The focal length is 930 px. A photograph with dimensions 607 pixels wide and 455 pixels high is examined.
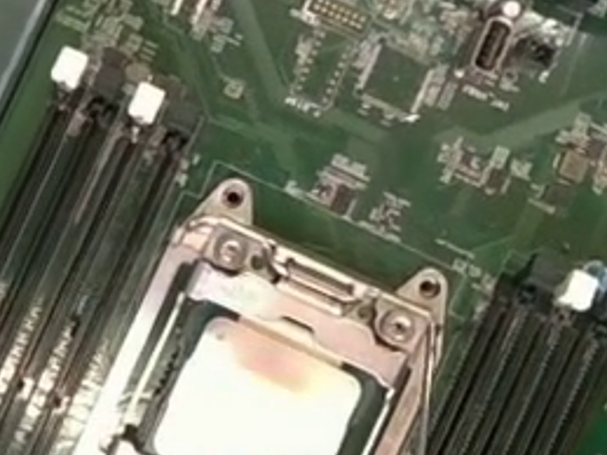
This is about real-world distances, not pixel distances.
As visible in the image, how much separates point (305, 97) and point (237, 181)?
28 millimetres

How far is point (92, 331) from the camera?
0.775 ft

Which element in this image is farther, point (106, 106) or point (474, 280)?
point (474, 280)

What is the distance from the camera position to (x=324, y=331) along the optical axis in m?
0.237

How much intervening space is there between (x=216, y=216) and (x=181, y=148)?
1.9cm

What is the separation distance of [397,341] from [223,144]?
0.066m

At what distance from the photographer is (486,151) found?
0.247 metres

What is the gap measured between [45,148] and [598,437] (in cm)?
15.5

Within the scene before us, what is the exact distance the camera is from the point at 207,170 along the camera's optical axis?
239 mm

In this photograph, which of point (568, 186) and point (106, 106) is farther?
point (568, 186)

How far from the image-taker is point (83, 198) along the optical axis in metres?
0.235

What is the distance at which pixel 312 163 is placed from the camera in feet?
0.794

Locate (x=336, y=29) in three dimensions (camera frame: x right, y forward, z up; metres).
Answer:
(0.008, 0.241, 0.052)

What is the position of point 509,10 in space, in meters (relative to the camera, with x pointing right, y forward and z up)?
(0.051, 0.234, 0.054)

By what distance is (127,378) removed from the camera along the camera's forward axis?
23.8 centimetres

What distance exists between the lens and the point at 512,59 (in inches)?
9.65

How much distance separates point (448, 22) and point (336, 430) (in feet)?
0.355

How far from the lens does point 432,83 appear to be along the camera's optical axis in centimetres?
24.5

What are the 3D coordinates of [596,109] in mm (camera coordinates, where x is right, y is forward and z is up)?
(76, 250, 31)

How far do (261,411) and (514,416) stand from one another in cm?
6.5
